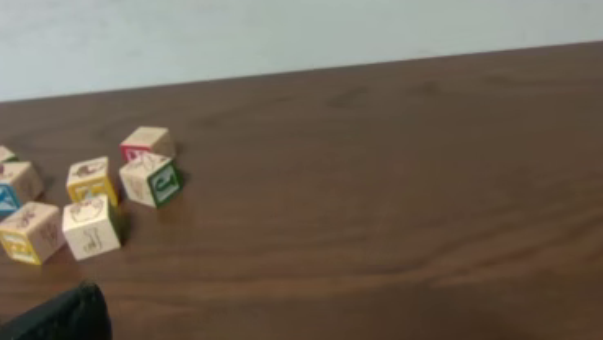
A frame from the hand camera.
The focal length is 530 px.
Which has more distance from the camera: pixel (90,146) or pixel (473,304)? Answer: That would be pixel (90,146).
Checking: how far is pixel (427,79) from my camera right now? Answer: Depth: 556mm.
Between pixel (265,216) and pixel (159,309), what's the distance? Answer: I get 99mm.
